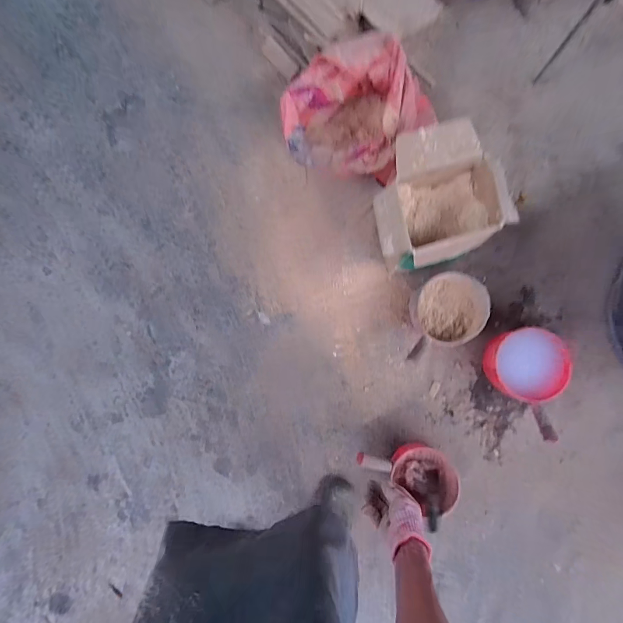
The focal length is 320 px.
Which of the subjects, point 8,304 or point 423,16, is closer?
point 423,16

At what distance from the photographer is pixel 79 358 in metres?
1.14

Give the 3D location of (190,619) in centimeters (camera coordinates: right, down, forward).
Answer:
(-18.9, 48.0, 50.6)

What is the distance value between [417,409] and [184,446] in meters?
0.77

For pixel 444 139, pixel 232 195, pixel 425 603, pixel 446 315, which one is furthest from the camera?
pixel 232 195

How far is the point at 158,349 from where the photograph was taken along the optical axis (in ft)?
3.67

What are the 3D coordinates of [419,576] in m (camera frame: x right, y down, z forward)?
(0.164, 0.403, 0.491)

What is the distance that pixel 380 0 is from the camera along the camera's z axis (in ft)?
3.35

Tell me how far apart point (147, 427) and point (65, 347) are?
42.1cm

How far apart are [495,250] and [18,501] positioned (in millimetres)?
1827

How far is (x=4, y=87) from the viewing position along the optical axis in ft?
4.40

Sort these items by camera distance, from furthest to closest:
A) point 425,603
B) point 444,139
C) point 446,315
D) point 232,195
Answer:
point 232,195 > point 446,315 > point 444,139 > point 425,603

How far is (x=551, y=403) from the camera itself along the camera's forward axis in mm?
1099

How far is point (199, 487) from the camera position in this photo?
1.06 meters

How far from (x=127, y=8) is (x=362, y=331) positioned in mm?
1705

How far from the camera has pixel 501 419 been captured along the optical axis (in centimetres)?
102.7

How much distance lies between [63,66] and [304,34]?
1035 mm

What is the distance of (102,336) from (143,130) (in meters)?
0.80

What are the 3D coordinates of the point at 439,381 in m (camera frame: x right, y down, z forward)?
(0.418, 0.228, 1.048)

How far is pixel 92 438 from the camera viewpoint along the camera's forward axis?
1.08 m

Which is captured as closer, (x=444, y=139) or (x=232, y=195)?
(x=444, y=139)

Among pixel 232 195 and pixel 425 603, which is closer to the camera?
pixel 425 603

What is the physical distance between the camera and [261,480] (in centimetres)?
103.9
